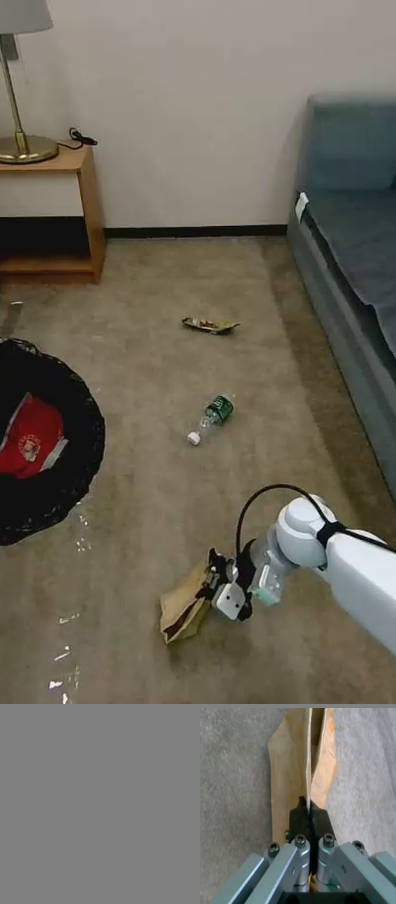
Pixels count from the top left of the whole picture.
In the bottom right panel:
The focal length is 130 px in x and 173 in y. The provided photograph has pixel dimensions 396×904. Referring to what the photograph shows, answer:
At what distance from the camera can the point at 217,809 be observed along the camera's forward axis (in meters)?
0.132

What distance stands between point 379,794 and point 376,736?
0.086m

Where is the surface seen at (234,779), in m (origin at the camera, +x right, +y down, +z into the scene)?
(-0.067, -0.021, 0.139)

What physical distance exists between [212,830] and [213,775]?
4.2cm

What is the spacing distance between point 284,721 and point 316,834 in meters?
0.102

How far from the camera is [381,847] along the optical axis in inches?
11.71

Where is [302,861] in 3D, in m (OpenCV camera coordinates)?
(0.003, 0.028, 0.088)

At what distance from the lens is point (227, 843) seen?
0.140 metres

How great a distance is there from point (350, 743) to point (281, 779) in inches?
5.68

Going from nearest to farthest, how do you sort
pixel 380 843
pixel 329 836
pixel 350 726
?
pixel 329 836
pixel 350 726
pixel 380 843

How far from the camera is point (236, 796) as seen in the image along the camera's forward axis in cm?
14.1

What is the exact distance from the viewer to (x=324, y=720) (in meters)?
0.140

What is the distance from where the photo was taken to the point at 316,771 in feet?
0.472

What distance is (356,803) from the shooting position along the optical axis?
0.243 m

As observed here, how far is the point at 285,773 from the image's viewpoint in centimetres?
14.6

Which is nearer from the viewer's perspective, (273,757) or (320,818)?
(320,818)
